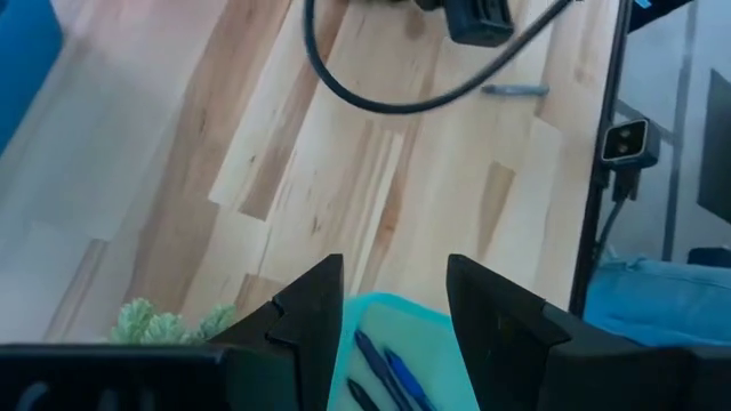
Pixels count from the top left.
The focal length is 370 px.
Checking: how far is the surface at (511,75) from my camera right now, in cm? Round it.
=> 39
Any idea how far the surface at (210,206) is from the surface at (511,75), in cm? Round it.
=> 32
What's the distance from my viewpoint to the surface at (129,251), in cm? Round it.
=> 25
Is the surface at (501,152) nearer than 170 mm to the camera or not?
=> No
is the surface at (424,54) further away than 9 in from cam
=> Yes
